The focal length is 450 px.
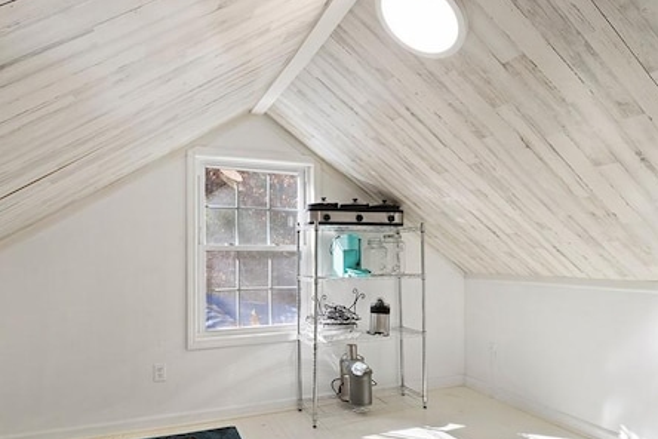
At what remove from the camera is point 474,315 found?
3.76m

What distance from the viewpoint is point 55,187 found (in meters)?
2.25

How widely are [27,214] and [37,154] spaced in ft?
3.32

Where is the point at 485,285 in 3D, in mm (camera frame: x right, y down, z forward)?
(1291, 549, 3672)

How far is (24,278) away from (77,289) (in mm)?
291

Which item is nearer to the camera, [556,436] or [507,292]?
[556,436]

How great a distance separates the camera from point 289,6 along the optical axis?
5.69 ft

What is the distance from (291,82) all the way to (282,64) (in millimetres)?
274

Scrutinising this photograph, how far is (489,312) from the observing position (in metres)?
3.61

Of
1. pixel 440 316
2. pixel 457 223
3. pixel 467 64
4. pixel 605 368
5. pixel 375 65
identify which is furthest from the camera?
pixel 440 316

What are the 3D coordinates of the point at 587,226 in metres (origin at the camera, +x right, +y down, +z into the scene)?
(1.32, 0.04, 2.28)

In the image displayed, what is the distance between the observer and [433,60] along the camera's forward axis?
1.93 m

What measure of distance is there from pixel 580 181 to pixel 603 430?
1656 mm

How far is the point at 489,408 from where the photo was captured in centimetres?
322

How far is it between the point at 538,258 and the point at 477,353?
117 centimetres

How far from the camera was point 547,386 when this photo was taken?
3.02 metres

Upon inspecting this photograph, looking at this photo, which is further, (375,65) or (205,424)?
(205,424)

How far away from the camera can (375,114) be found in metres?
2.57

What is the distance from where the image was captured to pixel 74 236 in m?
2.91

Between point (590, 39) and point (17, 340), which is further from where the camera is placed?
point (17, 340)

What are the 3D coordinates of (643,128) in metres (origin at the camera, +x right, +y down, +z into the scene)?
(1.11, -0.32, 1.59)

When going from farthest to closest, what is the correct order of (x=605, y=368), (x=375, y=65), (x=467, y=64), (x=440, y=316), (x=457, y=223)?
(x=440, y=316), (x=457, y=223), (x=605, y=368), (x=375, y=65), (x=467, y=64)

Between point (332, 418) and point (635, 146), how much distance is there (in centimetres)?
242
